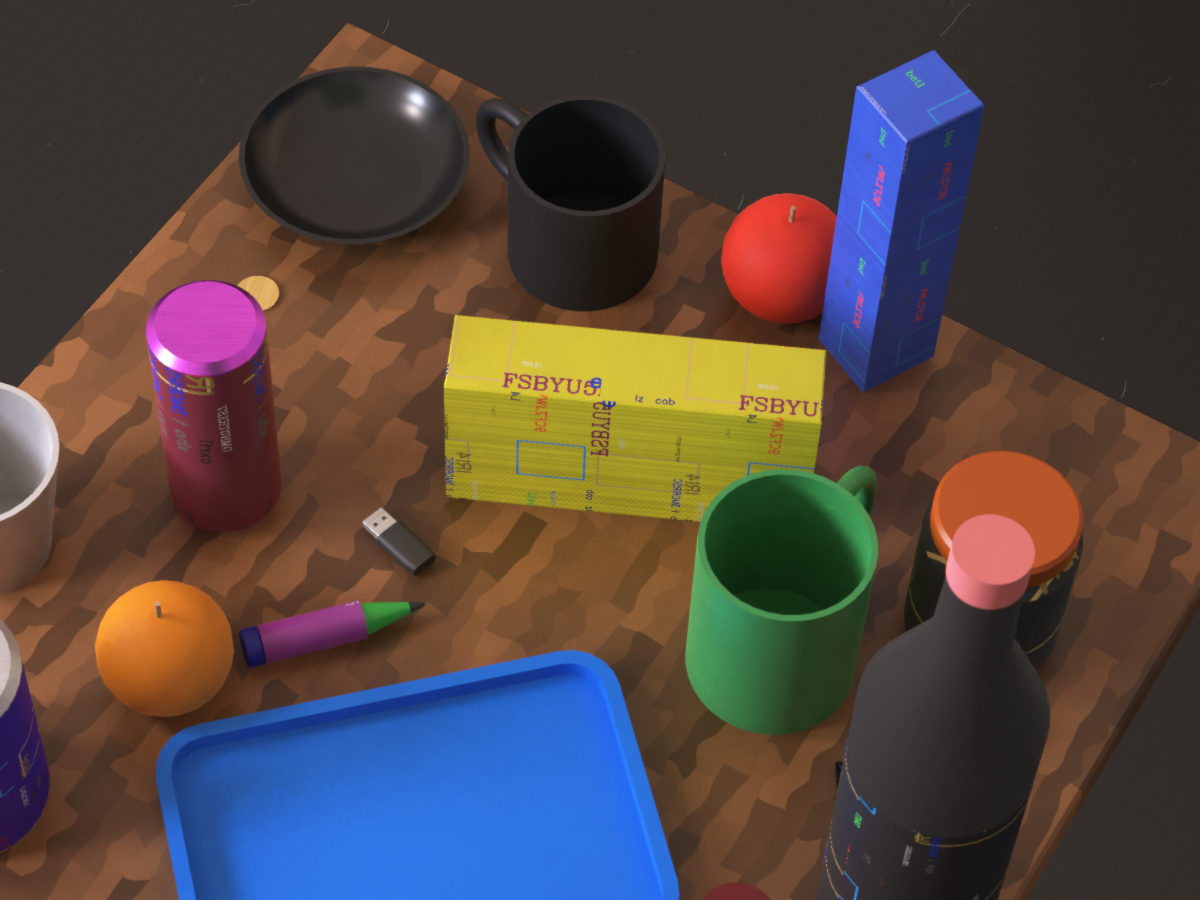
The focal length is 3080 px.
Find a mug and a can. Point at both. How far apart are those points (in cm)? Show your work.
Mug: pixel (783, 570), depth ~ 143.3 cm
Can: pixel (215, 404), depth ~ 137.0 cm
Gap in the image plane ~ 26.7 cm
Depth gap = 143.3 - 137.0 = 6.3 cm
Distance = sqrt(gap in the image plane**2 + depth gap**2) = sqrt(26.7**2 + 6.3**2) = 27.4 cm
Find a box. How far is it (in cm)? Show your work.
Location: (899, 218)
Opposite edges: (838, 209), (958, 233)
Size in the image = sqrt((958 - 838)**2 + (233 - 209)**2) = 122 px
True size ~ 5.7 cm
Depth = focal length * true size / size in the image = 3080 * 5.7 / 122 = 143.9 cm
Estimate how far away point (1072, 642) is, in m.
1.44
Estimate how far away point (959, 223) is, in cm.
144.3
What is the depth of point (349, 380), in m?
1.51
